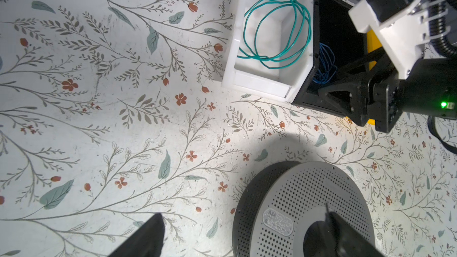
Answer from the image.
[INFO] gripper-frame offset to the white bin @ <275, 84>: right 5.1 centimeters, up 2.1 centimeters, forward 19.9 centimeters
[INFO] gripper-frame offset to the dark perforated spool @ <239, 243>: left 0.4 centimeters, down 14.2 centimeters, forward 7.4 centimeters
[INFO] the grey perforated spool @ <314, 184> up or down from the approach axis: down
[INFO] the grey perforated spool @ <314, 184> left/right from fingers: right 9.7 centimeters
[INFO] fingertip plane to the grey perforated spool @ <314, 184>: 11.1 centimeters
